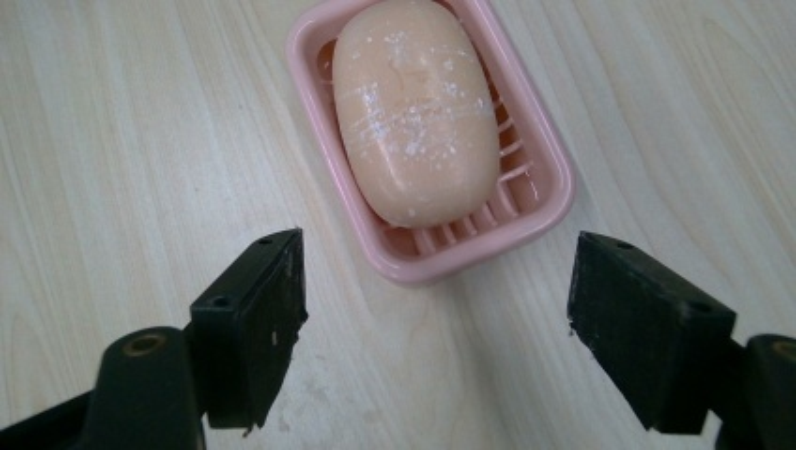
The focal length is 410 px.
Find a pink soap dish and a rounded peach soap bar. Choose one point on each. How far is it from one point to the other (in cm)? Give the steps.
Pink soap dish: pixel (413, 255), depth: about 15.6 cm
Rounded peach soap bar: pixel (415, 113), depth: about 14.5 cm
Offset in the image plane: about 5.1 cm
Depth offset = 15.6 - 14.5 = 1.1 cm
Straight-line distance = sqrt(offset in the image plane^2 + depth offset^2) = sqrt(5.1^2 + 1.1^2) = 5.2 cm
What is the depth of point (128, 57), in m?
0.211
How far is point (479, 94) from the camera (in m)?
0.148
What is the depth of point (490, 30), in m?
0.160
